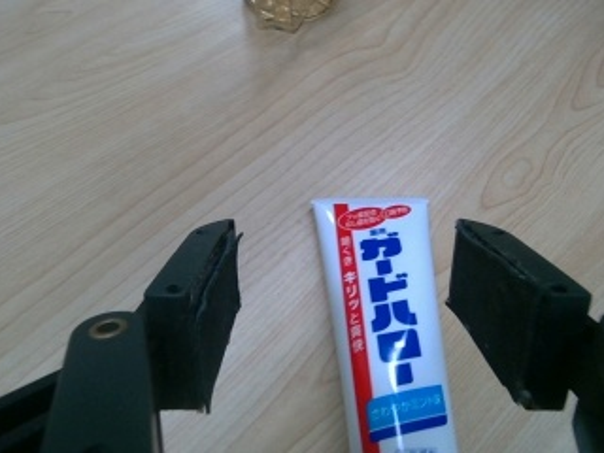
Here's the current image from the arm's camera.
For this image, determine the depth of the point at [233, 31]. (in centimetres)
26.9 cm
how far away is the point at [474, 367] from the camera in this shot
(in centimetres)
19.0 cm
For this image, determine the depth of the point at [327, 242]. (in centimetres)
19.6 cm
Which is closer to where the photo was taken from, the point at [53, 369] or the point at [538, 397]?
the point at [538, 397]
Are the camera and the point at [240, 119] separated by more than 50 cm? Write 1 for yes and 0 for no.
0
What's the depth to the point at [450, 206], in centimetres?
22.2 cm
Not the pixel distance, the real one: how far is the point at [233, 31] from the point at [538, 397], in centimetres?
26.7 cm
